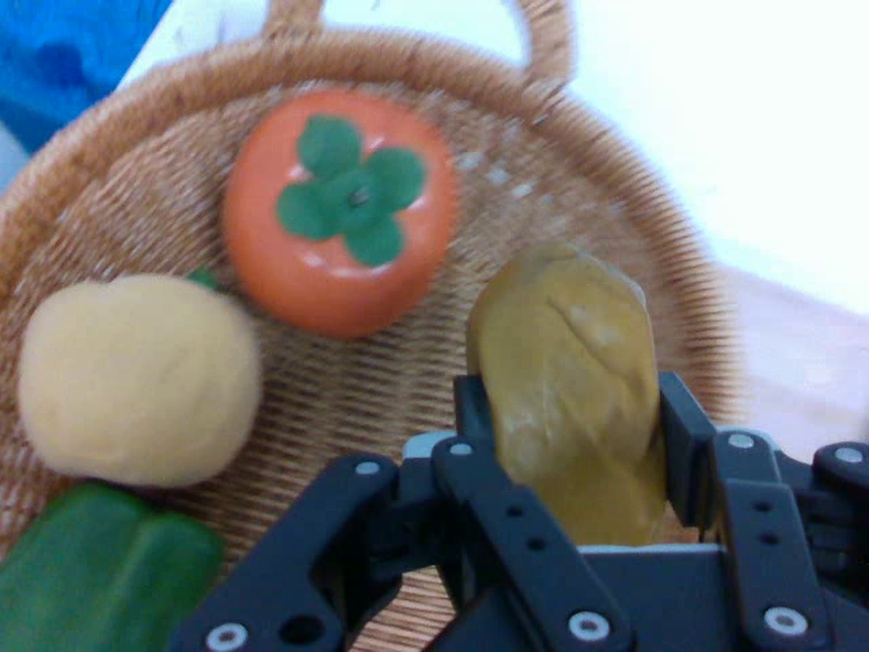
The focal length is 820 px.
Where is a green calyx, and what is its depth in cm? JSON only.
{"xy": [350, 197], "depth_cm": 28.6}
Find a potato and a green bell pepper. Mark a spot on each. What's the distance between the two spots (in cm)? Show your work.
Potato: pixel (140, 387), depth ≈ 26.3 cm
Green bell pepper: pixel (106, 571), depth ≈ 26.0 cm
Difference in the image plane ≈ 5.8 cm
Depth difference = 26.3 - 26.0 = 0.3 cm
Distance = √(difference in the image plane² + depth difference²) = √(5.8² + 0.3²) = 5.8 cm
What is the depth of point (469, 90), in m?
0.31
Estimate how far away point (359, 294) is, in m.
0.29
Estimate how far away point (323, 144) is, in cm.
28.7
